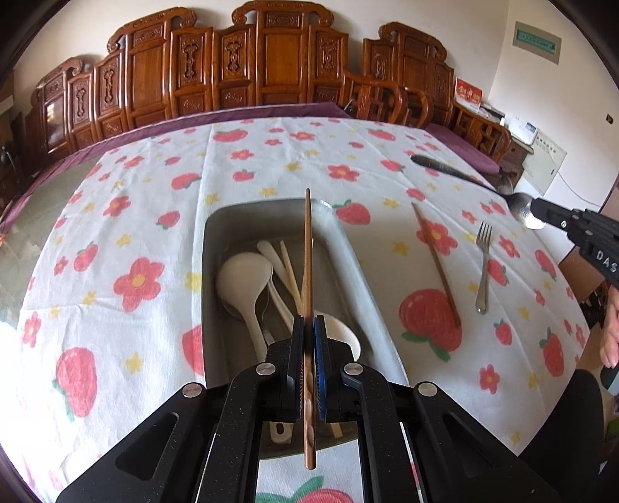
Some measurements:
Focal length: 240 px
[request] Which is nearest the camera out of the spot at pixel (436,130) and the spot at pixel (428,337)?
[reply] The spot at pixel (428,337), it seems.
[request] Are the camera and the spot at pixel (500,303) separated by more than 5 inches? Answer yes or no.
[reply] yes
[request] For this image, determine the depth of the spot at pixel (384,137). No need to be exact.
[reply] 21 inches.
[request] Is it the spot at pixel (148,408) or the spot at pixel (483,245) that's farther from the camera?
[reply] It's the spot at pixel (483,245).
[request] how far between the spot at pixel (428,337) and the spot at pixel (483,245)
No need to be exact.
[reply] roughly 8 inches
